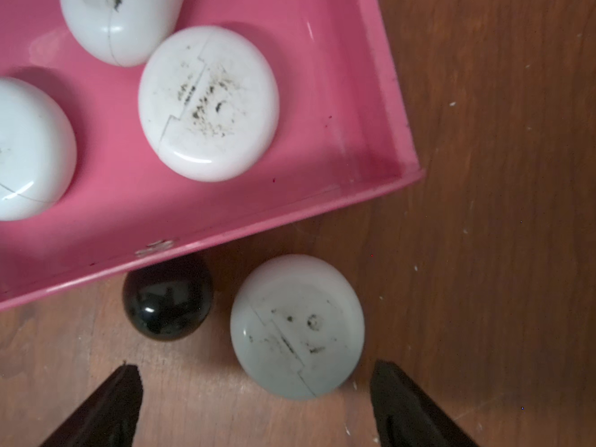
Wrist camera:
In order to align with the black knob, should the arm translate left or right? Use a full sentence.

From the hand's current position, the black knob is to the left.

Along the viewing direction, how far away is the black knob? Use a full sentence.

From the viewpoint of this photo, the black knob is 99mm away.

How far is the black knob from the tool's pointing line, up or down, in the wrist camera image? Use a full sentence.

According to the wrist camera, the black knob sits relative to the claw's center line at 22mm up.

